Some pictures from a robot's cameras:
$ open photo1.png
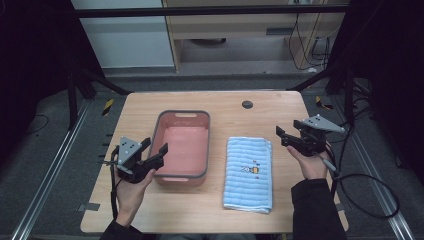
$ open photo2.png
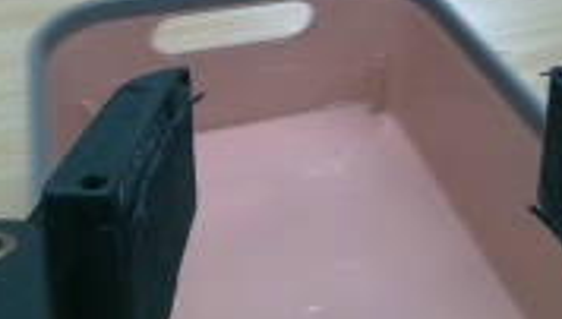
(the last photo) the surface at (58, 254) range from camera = 72 millimeters
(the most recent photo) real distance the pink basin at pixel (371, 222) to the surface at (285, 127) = 78 millimeters
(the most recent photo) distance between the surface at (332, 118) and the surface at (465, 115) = 91 millimeters
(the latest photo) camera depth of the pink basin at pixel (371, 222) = 340 millimeters
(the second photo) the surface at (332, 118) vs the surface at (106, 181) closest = The surface at (106, 181)
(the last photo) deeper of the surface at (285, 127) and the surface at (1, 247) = The surface at (285, 127)
